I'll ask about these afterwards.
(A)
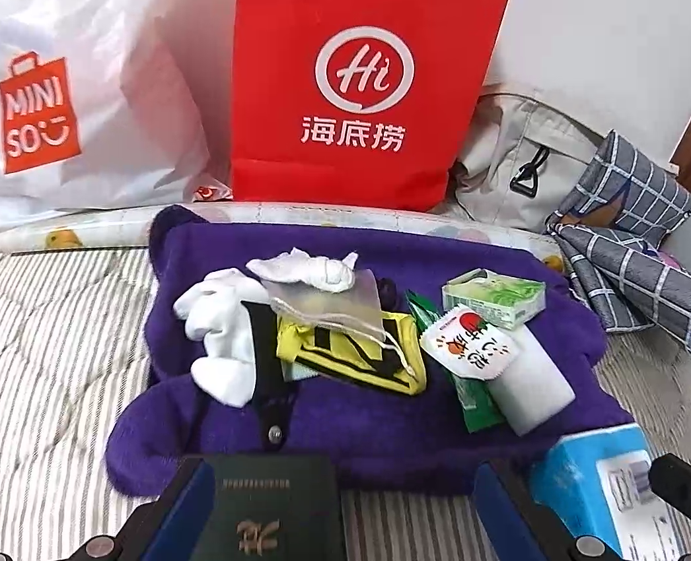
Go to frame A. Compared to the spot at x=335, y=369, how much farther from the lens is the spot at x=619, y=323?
10.4 cm
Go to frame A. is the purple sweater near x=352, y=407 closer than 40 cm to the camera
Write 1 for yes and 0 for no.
1
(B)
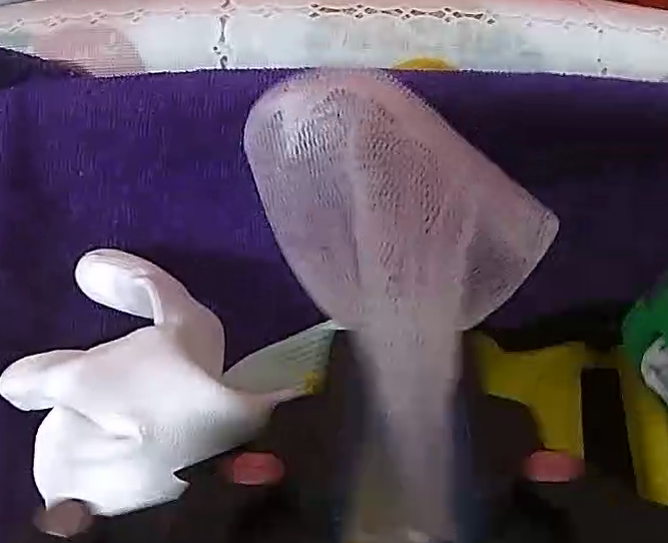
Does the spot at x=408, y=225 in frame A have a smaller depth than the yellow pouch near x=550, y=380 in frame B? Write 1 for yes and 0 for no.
0
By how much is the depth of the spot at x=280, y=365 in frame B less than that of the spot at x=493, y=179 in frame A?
31.0 cm
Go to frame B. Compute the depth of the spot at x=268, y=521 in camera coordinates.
7.9 cm
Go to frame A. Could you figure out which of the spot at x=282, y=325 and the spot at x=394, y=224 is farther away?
The spot at x=394, y=224
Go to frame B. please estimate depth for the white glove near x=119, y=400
10.9 cm
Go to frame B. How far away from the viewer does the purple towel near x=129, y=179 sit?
16.7 cm
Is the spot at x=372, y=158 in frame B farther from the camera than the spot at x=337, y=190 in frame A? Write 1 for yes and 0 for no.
0
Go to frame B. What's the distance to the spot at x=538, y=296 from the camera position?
17.1 cm
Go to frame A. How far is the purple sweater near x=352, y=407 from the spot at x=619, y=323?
29.7 cm
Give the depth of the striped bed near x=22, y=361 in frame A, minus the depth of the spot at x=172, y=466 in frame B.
13.6 cm
